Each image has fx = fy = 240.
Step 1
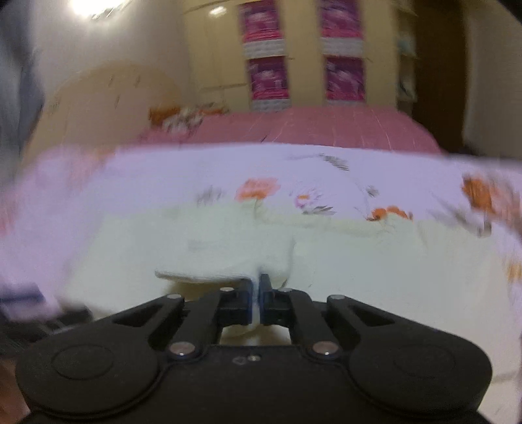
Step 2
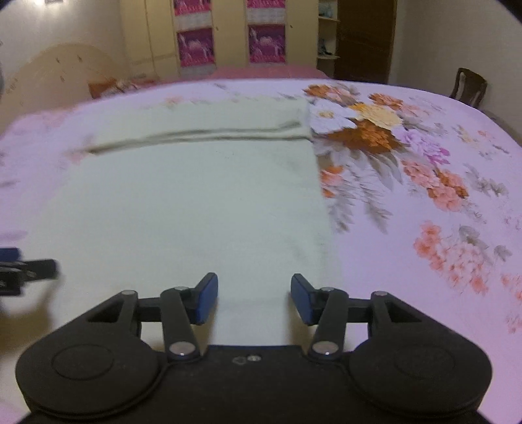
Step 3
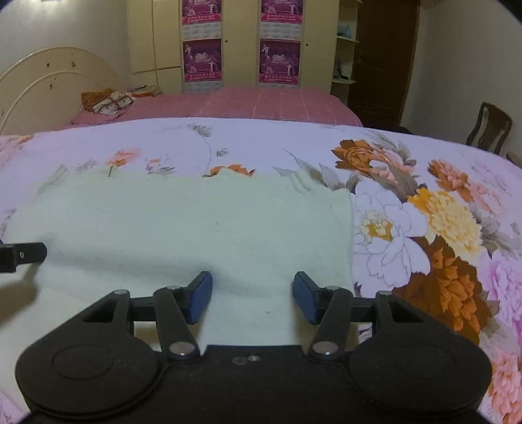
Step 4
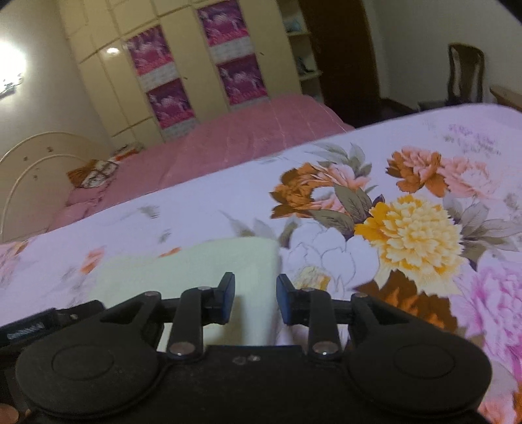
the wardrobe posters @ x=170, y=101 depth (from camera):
2.06 m
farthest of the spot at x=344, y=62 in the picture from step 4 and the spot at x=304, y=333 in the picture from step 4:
The spot at x=344, y=62 in the picture from step 4
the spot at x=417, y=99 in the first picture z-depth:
2.06 m
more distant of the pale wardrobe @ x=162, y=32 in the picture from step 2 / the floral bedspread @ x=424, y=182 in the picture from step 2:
The pale wardrobe
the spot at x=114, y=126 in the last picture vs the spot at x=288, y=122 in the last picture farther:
The spot at x=114, y=126 in the last picture
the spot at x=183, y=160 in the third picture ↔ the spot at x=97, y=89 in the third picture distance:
1.93 m
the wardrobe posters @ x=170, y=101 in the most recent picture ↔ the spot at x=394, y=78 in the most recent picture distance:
2.60 m
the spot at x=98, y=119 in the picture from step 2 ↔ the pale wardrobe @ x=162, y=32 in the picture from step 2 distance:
2.29 m
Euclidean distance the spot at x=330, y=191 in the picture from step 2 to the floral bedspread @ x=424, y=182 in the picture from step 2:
0.14 m
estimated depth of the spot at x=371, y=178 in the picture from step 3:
0.28 m
